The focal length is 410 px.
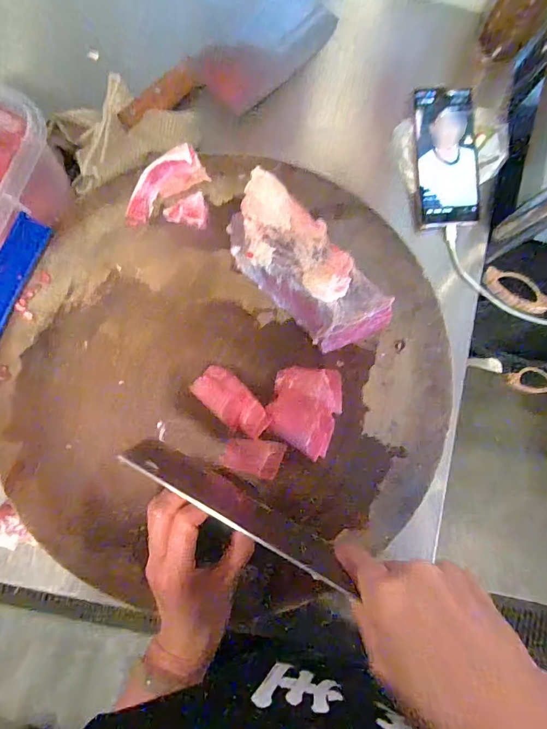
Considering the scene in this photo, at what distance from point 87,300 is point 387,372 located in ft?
0.997

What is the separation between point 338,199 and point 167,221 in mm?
176

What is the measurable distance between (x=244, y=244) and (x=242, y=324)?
0.077m

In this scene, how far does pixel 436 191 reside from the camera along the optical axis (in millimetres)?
492

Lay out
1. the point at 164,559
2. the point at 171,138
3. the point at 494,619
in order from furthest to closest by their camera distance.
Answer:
the point at 171,138 → the point at 164,559 → the point at 494,619

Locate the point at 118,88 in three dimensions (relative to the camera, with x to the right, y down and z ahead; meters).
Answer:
(-0.186, -0.331, 0.489)

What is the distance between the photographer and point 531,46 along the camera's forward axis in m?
0.525

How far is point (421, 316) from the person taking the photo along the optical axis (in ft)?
1.329

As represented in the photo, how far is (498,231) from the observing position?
487 mm

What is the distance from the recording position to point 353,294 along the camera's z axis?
36.2 centimetres

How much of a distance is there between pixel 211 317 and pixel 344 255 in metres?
0.139

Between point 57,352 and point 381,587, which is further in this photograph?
point 57,352

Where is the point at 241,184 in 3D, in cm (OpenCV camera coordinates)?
(-3.3, -18.5, 42.0)

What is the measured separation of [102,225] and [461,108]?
436 mm

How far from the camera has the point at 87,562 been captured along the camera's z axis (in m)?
0.377

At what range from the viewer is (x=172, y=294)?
40.4 centimetres

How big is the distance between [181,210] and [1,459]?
291 millimetres

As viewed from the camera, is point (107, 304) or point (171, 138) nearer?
point (107, 304)

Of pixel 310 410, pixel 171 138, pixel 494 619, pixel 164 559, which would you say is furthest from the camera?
pixel 171 138

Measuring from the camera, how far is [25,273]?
1.285 ft

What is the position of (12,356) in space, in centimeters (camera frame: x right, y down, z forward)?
(-24.8, -0.8, 38.8)

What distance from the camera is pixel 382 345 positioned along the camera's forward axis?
402 mm
